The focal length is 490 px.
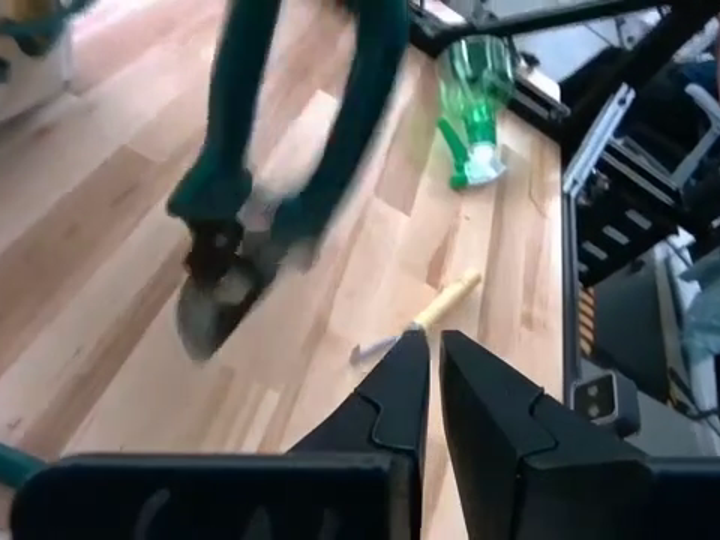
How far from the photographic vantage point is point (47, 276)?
0.938ft

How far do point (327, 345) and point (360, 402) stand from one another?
0.898 feet

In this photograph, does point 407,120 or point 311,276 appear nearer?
point 311,276

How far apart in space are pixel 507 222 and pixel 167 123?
13.60 inches

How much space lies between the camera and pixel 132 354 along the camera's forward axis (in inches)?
11.16

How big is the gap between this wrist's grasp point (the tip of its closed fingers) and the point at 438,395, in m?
0.27

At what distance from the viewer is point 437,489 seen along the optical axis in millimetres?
319

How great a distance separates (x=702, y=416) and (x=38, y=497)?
8.350ft

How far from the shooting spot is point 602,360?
1.89 metres

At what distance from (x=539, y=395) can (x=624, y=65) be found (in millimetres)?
659

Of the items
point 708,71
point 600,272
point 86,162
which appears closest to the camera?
point 86,162

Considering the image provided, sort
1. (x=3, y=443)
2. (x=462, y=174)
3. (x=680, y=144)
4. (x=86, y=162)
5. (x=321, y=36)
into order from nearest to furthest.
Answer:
(x=3, y=443)
(x=86, y=162)
(x=462, y=174)
(x=321, y=36)
(x=680, y=144)

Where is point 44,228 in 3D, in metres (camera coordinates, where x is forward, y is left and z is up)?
(0.301, 0.189, 0.025)

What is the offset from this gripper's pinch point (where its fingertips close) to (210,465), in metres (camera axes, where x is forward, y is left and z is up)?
(-0.073, 0.027, 0.006)

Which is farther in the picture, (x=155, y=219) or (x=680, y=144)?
(x=680, y=144)

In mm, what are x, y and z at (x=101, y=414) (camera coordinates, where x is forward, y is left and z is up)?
(260, 135, -76)

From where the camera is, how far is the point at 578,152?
62.9 centimetres

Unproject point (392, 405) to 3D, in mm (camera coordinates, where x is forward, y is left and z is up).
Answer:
(69, -5, -20)

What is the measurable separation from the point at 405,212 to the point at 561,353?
7.81 inches

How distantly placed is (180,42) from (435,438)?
401mm

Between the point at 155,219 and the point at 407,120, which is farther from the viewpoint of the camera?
the point at 407,120

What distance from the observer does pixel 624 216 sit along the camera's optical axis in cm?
72.5

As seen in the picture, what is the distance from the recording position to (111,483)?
0.116ft

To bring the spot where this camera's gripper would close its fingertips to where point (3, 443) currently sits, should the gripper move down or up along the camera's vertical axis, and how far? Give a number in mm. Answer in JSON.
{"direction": "down", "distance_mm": 62}

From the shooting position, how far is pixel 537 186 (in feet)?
1.95

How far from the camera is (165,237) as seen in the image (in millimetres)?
333

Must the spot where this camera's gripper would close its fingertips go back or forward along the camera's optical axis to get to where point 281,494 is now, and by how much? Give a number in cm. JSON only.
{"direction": "back", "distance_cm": 7.4}
